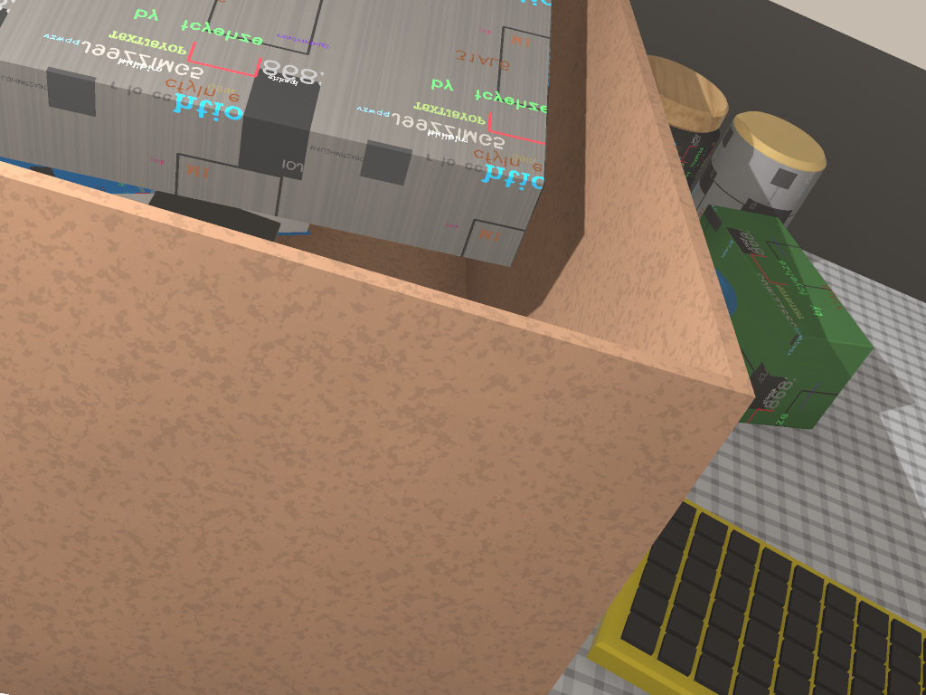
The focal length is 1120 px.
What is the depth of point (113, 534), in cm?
35.7
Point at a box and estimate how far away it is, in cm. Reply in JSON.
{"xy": [783, 319], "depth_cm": 68.2}
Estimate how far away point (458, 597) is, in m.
0.377
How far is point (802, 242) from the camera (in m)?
3.196
